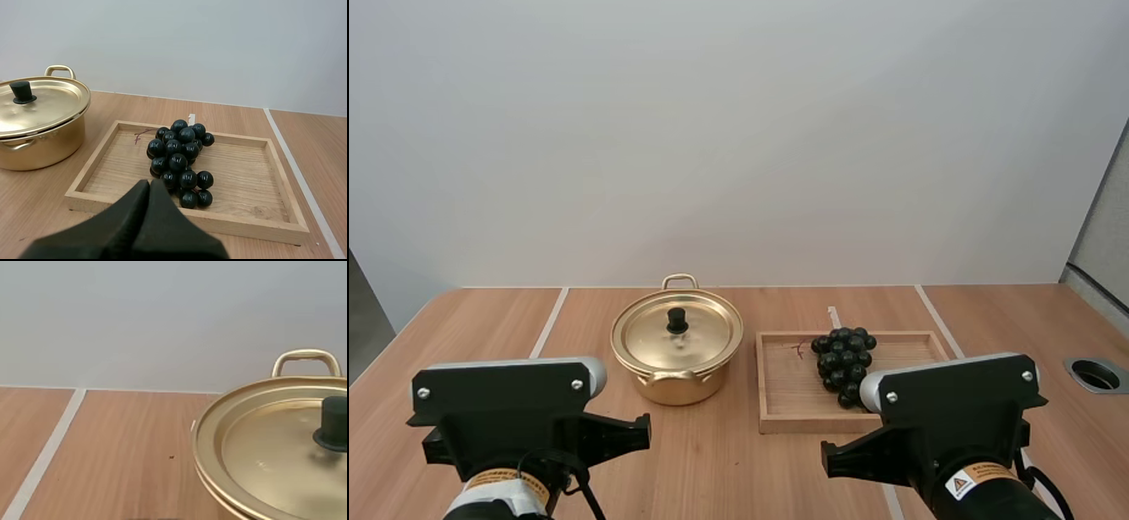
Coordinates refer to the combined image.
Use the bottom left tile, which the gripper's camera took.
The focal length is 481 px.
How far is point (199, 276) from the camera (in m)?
0.440
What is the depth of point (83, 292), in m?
0.453
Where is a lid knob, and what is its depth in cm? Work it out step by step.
Pixel: (341, 423)
Edges: (336, 452), (338, 396)
Span in pixels = √((338 - 336)² + (452 - 396)²) = 56 px
Real span ≈ 3.2 cm
Depth = focal length × real span / span in pixels = 481 × 3.2 / 56 = 27.5 cm
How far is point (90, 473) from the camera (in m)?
0.378
